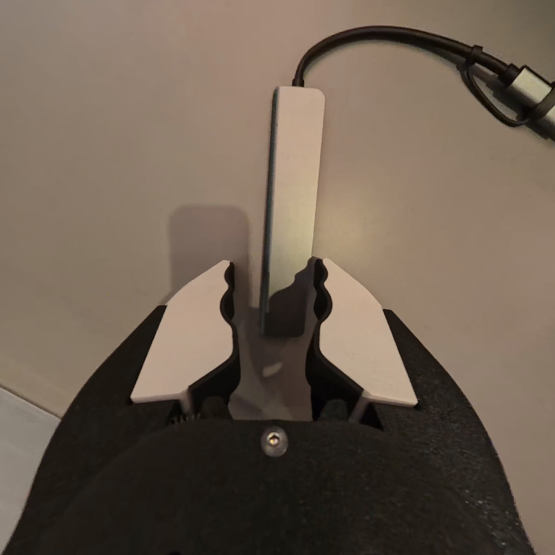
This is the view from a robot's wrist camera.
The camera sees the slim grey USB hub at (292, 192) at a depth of 137 mm.
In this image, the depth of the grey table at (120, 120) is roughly 132 mm.
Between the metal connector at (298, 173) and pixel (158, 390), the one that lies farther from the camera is the metal connector at (298, 173).
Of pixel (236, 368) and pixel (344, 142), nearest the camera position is pixel (236, 368).
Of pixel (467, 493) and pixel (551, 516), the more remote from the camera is pixel (551, 516).
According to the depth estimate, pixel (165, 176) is 137 mm from the camera.
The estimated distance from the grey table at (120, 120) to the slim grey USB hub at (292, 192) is 106 mm.
